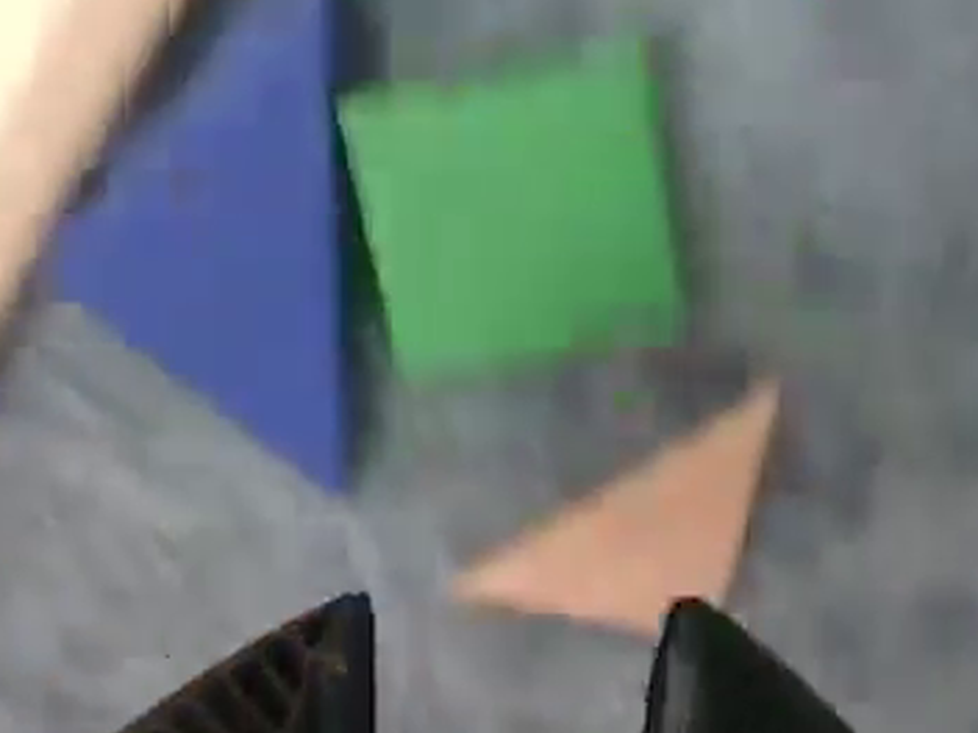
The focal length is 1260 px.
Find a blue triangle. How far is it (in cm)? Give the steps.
Pixel: (204, 242)
Edge pixels: (55, 240), (341, 229)
Apparent span = √((341 - 55)² + (240 - 229)²) = 286 px
Actual span ≈ 3.3 cm
Depth = focal length · actual span / apparent span = 1260 · 3.3 / 286 = 14.5 cm
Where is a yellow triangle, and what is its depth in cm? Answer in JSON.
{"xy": [654, 540], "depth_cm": 16.2}
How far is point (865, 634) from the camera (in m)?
0.18
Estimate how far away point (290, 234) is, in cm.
14.7
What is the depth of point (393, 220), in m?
0.15
